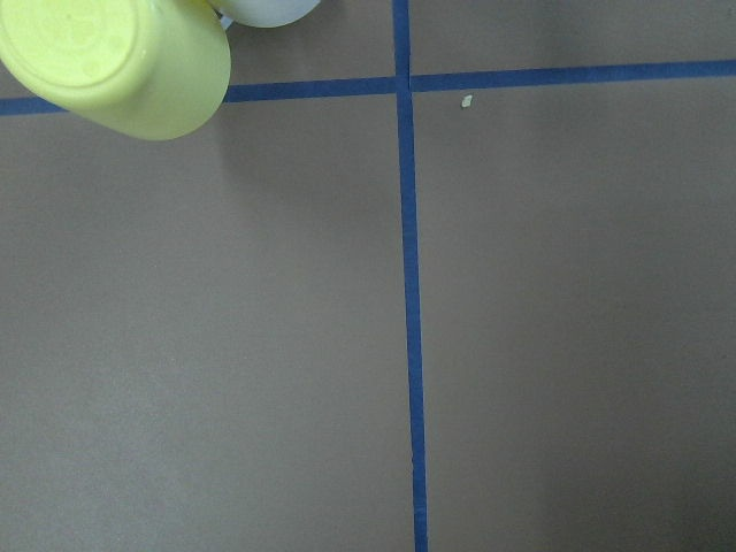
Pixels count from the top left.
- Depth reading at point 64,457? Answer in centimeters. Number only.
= 37.9
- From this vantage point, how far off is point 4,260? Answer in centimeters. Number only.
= 34.6
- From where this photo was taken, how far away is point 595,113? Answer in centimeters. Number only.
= 33.9
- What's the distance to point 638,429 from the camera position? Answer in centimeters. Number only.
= 39.0
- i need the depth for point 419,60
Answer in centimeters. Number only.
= 32.8
